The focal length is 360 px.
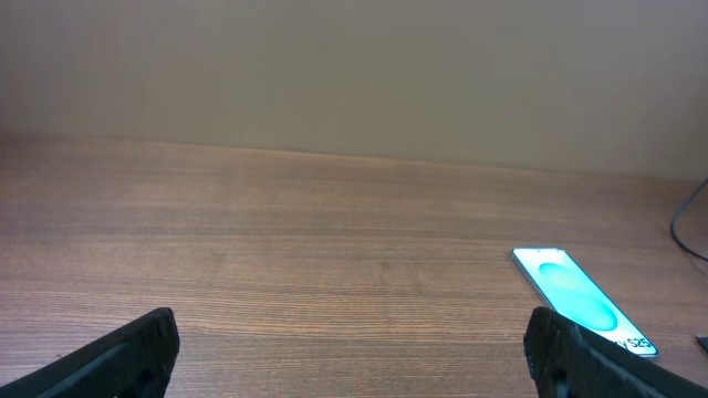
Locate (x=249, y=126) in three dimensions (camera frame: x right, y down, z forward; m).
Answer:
(-0.178, -0.125, 0.605)

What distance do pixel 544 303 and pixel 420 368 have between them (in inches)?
6.40

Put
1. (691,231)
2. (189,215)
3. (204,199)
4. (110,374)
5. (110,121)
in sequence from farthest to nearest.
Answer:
1. (110,121)
2. (691,231)
3. (204,199)
4. (189,215)
5. (110,374)

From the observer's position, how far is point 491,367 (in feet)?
0.95

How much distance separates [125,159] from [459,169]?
1.773ft

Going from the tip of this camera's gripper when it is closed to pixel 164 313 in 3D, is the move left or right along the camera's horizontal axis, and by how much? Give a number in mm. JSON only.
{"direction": "left", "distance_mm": 47}

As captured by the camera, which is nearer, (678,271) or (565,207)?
(678,271)

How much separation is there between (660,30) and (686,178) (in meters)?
0.32

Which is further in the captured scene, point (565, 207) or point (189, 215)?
point (565, 207)

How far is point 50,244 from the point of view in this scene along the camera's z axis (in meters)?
0.36

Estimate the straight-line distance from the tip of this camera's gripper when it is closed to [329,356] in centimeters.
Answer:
20.9

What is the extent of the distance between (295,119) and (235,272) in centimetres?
32.4

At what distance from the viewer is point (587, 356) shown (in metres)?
0.07

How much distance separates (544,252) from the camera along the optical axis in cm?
42.2

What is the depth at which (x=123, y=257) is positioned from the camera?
1.173 feet

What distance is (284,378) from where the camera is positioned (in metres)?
0.26

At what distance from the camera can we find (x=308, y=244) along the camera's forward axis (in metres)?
0.41

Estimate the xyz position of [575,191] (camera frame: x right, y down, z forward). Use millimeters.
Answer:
(374, -14, 602)

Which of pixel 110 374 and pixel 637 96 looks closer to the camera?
pixel 110 374

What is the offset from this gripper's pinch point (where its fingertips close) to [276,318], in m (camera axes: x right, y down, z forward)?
(-0.067, 0.069, 0.215)

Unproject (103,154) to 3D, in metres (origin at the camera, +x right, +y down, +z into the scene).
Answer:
(-0.388, -0.071, 0.549)

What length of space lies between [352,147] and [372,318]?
37.1 centimetres

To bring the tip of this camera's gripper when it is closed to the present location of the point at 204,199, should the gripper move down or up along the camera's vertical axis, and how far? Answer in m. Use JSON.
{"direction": "up", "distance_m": 0.035}

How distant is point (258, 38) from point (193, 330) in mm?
427

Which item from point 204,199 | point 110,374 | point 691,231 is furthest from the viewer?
point 691,231

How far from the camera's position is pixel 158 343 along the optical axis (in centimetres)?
8.5

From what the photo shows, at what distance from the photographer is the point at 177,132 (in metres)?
0.60
